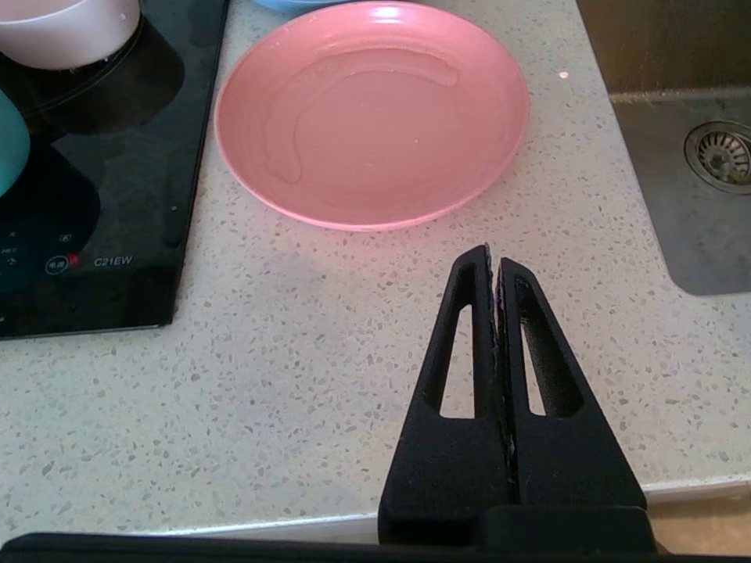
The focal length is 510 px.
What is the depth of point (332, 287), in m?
0.300
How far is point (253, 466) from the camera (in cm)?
25.6
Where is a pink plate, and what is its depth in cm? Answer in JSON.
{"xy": [373, 104], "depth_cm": 37.0}
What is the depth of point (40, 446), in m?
0.259
